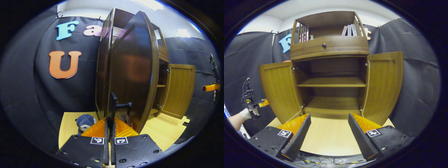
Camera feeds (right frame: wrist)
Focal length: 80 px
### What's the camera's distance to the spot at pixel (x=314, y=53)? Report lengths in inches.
16.2 in.

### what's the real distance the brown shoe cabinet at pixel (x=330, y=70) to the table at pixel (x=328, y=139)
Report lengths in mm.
739 mm.

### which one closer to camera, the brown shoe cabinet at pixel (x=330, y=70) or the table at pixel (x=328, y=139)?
The table.

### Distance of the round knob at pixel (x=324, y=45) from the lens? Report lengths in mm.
385 mm.

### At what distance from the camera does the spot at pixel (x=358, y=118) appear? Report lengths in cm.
11.8 cm.

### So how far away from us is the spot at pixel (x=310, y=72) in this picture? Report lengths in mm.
798 mm.

